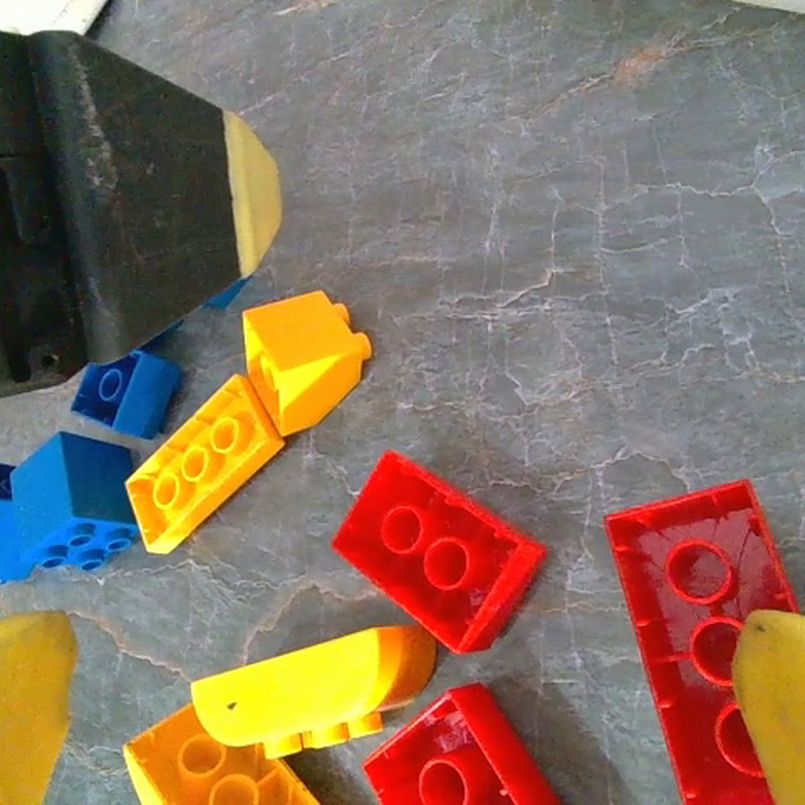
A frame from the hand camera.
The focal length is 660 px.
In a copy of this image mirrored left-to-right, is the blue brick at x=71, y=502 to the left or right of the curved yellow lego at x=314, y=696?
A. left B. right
B. right
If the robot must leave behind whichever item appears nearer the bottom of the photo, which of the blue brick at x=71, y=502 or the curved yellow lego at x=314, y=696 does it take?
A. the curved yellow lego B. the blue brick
B. the blue brick
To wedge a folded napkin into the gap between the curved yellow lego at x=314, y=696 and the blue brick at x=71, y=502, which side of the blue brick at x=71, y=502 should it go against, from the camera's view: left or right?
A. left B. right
B. right
